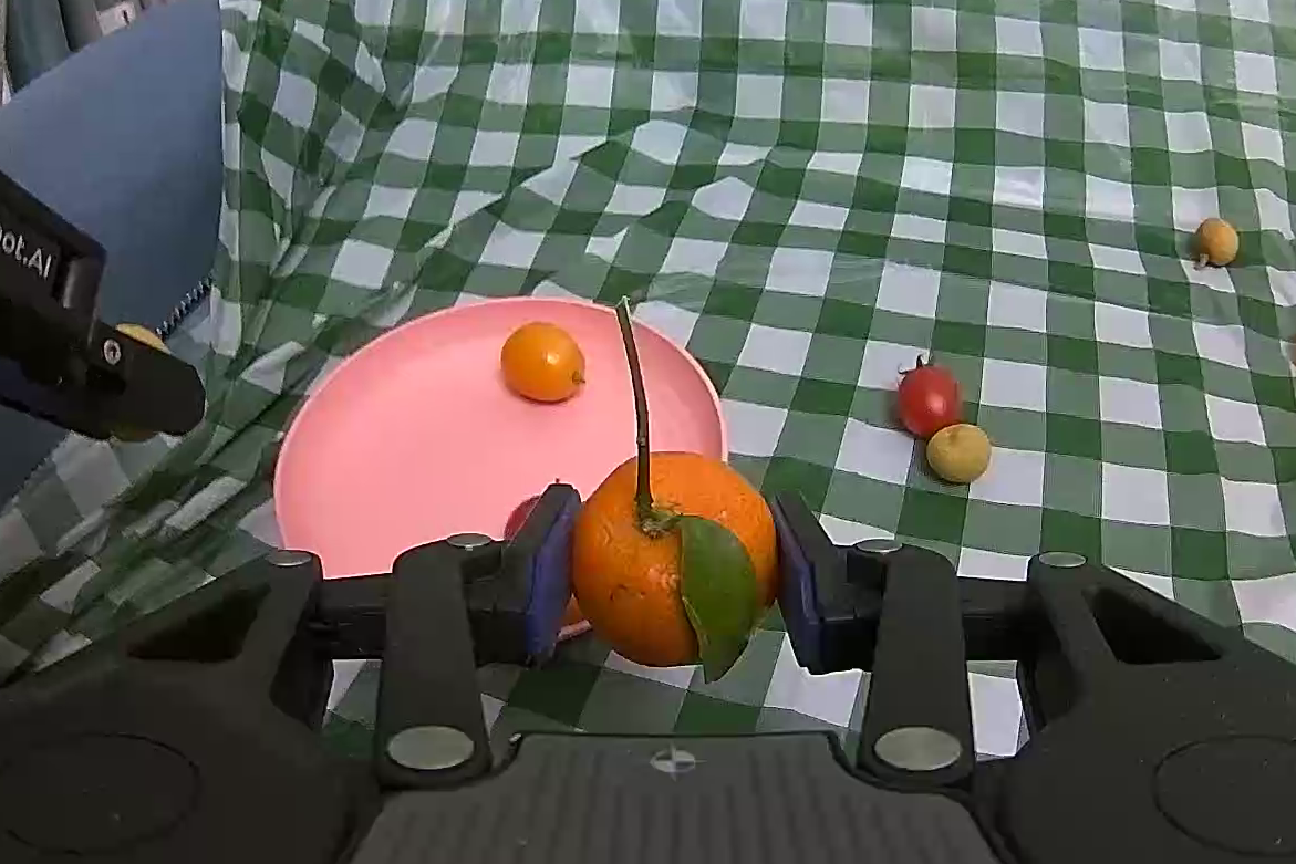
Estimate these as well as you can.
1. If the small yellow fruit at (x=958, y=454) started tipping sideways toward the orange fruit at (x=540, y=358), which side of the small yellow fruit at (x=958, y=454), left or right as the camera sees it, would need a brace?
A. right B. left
B
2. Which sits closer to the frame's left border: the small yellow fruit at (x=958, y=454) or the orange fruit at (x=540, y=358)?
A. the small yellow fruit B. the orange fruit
B
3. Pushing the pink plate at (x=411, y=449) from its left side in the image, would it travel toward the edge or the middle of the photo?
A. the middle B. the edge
A
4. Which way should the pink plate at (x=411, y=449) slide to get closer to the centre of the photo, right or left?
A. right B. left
A
